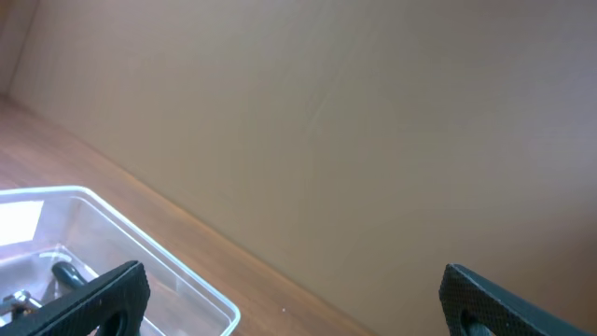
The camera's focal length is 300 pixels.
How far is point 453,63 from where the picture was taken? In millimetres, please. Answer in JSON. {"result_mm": 547}
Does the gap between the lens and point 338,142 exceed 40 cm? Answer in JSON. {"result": true}
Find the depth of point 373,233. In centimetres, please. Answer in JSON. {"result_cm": 61.7}
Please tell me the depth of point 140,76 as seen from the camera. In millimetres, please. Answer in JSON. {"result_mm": 729}
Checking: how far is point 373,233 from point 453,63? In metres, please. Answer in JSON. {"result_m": 0.357}
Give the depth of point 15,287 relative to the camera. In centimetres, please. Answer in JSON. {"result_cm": 36.7}
